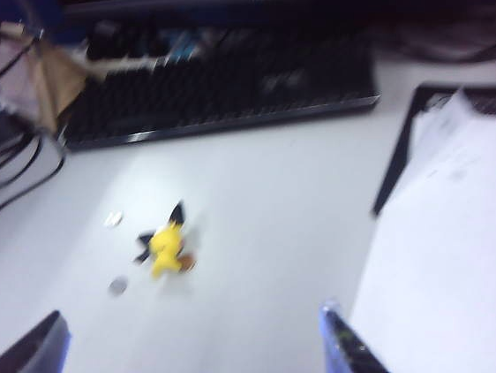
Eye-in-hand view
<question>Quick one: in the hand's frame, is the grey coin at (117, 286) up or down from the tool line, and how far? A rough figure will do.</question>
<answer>down by 25 cm</answer>
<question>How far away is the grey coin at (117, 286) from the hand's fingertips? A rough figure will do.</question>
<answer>around 35 cm</answer>
